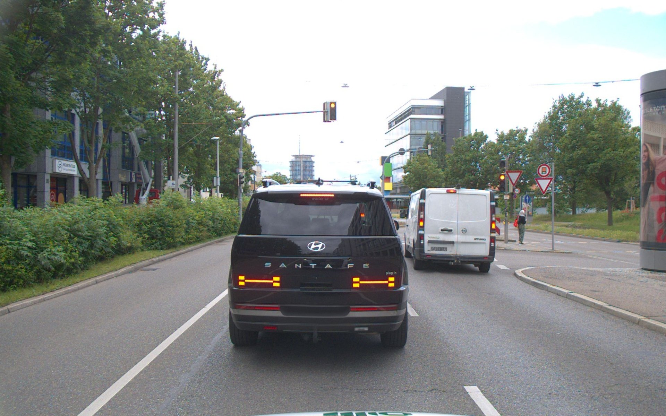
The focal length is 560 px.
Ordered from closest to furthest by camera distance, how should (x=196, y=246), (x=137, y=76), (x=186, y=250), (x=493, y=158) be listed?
(x=186, y=250) → (x=196, y=246) → (x=137, y=76) → (x=493, y=158)

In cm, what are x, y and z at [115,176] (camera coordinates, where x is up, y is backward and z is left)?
(205, -4238, 1688)

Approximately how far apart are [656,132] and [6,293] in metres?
14.8

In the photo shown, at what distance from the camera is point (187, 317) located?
7.75 metres

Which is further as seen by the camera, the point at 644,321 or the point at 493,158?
the point at 493,158

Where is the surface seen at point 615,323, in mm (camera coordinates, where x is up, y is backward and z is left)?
(-1557, -7677, -3796)

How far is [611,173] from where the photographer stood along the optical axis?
146ft

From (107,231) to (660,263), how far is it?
13827mm

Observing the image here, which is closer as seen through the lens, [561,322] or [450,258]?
[561,322]

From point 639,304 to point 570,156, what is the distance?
39686 mm

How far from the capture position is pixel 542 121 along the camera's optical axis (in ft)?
203

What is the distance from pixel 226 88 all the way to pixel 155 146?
1116 cm

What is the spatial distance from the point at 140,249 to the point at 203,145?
3032 centimetres

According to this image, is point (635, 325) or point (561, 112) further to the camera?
point (561, 112)

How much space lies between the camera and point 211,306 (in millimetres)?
8384

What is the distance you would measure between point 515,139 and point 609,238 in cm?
3078

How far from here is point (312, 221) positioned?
7142 millimetres

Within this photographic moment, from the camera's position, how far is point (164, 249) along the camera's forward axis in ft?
58.9

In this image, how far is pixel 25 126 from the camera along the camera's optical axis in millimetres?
18844

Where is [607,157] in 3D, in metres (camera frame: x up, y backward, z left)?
(3.47, -42.89, -20.62)

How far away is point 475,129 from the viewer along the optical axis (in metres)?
68.3

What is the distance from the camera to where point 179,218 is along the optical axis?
1848 centimetres

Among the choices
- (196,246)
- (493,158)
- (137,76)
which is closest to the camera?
(196,246)
